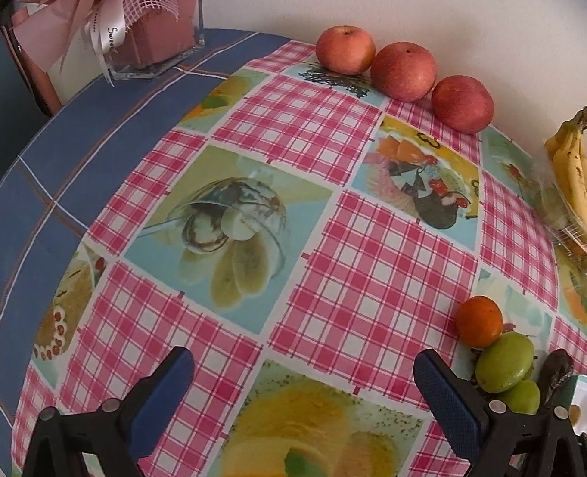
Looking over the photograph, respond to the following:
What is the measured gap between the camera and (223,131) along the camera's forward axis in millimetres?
216

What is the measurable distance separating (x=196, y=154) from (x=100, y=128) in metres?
0.155

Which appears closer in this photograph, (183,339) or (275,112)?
(183,339)

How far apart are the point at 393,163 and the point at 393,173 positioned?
0.011 meters

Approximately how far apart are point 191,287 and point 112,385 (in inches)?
3.54

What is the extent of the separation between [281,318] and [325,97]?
0.708ft

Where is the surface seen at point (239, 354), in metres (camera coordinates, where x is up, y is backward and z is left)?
(-0.067, -0.141, 0.032)

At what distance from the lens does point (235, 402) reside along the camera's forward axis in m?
0.128

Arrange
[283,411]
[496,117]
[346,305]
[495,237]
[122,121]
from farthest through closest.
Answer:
[496,117] → [122,121] → [495,237] → [346,305] → [283,411]

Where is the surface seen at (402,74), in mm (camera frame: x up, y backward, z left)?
(182, -228, -113)

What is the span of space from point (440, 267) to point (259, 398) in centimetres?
15.2

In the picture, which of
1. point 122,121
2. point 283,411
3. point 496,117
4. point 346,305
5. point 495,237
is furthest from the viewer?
point 496,117

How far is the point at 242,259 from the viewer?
16.7 centimetres

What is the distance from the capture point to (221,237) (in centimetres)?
17.3

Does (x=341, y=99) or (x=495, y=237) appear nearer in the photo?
(x=495, y=237)

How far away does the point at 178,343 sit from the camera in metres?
0.141

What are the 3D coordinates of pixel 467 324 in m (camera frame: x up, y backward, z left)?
(-0.053, -0.137, -0.112)

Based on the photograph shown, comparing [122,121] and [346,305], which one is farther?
[122,121]

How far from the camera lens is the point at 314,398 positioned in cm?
13.2

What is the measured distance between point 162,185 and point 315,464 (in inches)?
8.83

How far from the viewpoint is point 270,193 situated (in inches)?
7.43

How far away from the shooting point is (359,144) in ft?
0.702

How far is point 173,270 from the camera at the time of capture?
0.527ft
